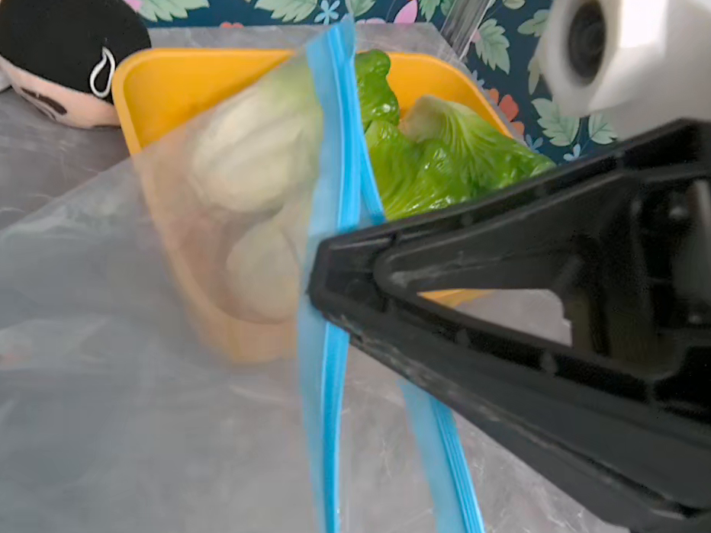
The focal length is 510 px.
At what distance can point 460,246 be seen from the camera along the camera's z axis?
4.26 inches

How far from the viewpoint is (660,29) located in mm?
127

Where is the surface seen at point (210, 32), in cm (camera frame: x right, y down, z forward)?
(-15.2, -22.5, 56.9)

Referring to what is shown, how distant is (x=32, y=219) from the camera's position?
37.7 centimetres

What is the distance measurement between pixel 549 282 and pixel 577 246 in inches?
0.43

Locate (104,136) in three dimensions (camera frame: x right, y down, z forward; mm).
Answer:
(-210, -99, 444)

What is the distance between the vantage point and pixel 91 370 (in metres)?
0.329

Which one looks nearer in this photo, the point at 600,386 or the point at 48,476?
the point at 600,386

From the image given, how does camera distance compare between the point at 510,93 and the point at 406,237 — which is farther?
the point at 510,93

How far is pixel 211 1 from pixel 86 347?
391 mm

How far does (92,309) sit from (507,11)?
0.645 metres

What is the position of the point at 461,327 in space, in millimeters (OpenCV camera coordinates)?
(19, 11, 91)

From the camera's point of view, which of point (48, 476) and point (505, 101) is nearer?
point (48, 476)

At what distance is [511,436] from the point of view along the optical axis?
0.322ft

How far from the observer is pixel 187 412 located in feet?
1.096

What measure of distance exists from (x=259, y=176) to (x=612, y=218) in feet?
1.028

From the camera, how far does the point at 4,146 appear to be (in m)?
0.405

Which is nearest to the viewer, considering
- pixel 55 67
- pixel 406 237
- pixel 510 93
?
pixel 406 237

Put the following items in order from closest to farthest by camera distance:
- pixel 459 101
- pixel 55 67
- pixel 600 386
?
pixel 600 386 < pixel 55 67 < pixel 459 101

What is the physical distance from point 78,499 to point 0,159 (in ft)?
0.832

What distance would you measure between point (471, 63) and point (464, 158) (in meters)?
0.421

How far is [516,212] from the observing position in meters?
0.106

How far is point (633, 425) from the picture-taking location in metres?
0.077
